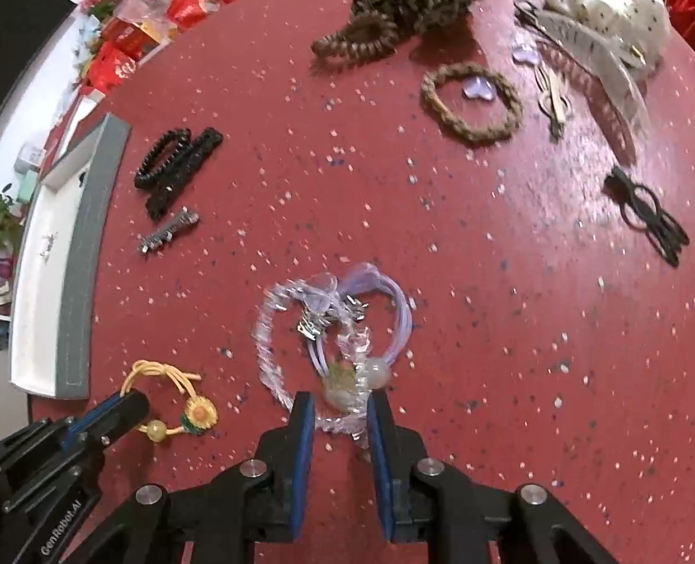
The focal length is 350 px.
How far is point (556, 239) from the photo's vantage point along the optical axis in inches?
5.21

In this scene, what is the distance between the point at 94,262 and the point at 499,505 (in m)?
0.34

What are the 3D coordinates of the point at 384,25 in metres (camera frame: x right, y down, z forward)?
(0.025, -0.167, 0.175)

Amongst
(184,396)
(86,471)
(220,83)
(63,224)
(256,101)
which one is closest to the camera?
(86,471)

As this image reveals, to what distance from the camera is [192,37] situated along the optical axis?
31.0 cm

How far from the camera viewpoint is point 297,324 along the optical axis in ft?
0.55

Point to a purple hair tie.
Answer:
[397,315]

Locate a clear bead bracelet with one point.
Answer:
[266,343]

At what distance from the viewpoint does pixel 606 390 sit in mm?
109

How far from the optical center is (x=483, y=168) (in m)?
0.15

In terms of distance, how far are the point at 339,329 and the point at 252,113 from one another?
17.0 centimetres

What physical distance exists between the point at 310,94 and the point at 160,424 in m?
0.23

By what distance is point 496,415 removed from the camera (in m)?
0.12

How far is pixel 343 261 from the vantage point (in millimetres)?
166

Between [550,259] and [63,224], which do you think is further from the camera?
[63,224]

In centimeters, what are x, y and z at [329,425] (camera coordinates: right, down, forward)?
(-0.8, 6.6, 14.7)

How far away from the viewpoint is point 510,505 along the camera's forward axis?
0.06 metres

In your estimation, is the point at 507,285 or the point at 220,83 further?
the point at 220,83

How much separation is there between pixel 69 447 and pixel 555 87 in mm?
321
